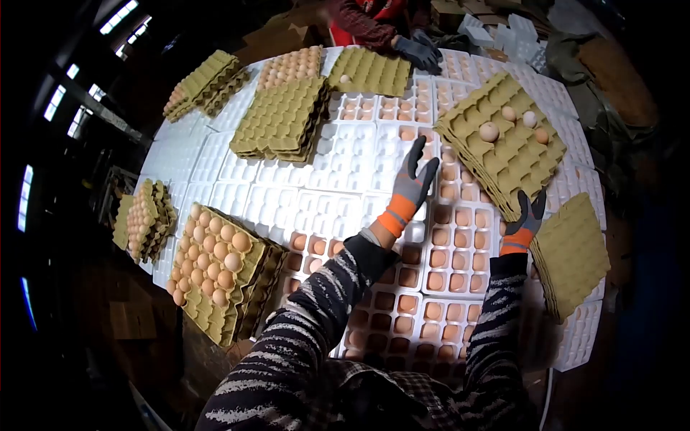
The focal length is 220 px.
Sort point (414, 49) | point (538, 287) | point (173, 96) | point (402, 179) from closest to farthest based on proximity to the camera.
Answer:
point (402, 179), point (538, 287), point (414, 49), point (173, 96)

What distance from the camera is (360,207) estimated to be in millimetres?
641

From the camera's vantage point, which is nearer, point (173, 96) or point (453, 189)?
point (453, 189)

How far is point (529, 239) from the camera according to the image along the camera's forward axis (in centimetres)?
35.7

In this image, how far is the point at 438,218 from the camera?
0.555m

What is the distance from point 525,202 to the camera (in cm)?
36.8

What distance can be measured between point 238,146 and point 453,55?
3.038 ft

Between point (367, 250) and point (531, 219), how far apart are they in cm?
35.4

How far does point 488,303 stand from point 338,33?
1.139 m

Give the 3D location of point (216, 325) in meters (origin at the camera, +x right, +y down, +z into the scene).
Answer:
(-0.332, 0.272, 0.404)

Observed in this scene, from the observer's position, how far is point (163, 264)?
0.675 metres

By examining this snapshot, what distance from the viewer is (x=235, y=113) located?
0.810m

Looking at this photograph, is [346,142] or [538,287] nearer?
[538,287]

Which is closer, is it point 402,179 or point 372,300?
point 402,179

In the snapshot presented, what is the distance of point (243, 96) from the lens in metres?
0.830

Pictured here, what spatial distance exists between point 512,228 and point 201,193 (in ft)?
3.343

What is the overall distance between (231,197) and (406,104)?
68.2cm

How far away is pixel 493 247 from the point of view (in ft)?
1.633

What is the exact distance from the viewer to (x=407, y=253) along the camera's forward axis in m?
0.554

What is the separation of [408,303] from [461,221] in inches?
10.38

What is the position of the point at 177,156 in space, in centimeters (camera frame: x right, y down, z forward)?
(-89.8, -28.6, 82.4)

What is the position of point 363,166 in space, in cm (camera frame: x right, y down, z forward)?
(2.7, -14.6, 68.4)

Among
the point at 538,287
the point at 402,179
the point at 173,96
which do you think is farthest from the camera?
the point at 173,96
